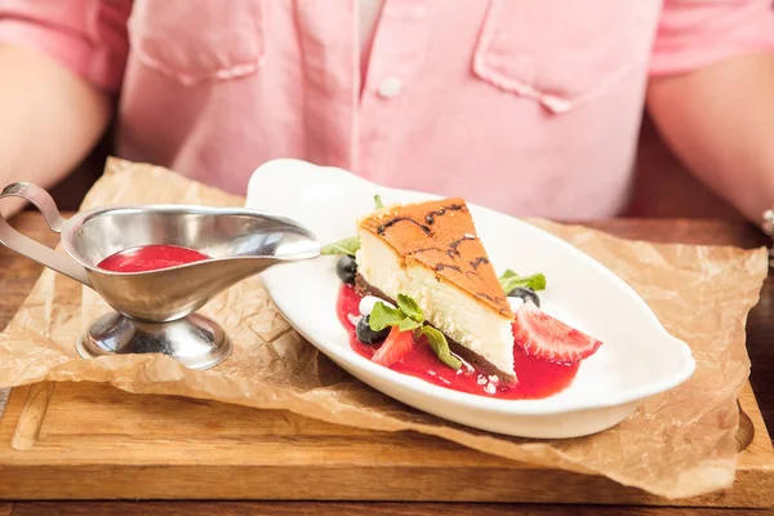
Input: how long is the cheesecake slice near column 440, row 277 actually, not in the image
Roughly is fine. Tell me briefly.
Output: I'd put the cheesecake slice near column 440, row 277 at 0.12 meters.
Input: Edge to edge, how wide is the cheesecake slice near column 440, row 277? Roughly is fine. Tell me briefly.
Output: 0.06 meters
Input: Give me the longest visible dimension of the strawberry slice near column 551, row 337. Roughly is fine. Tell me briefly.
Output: Around 0.04 meters long.
